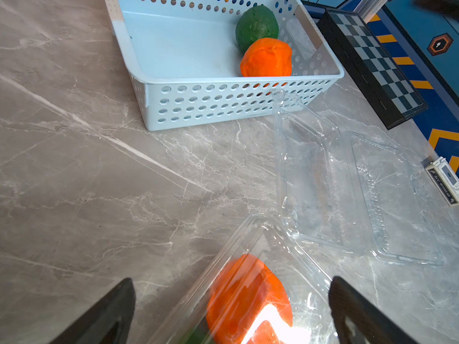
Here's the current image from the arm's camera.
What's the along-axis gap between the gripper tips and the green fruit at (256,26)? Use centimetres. 31.5 cm
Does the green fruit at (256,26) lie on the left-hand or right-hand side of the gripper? Right
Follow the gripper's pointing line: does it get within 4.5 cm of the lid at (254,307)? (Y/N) N
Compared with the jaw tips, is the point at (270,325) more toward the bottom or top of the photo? Bottom
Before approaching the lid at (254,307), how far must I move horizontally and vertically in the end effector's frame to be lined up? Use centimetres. Right: 1.5 cm and down: 6.9 cm
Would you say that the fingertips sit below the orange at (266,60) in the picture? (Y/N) Y
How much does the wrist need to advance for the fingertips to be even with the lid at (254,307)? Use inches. 1.3 in
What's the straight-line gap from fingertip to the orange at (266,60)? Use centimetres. 27.2 cm
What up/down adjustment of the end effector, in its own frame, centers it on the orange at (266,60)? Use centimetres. Up: 9.7 cm
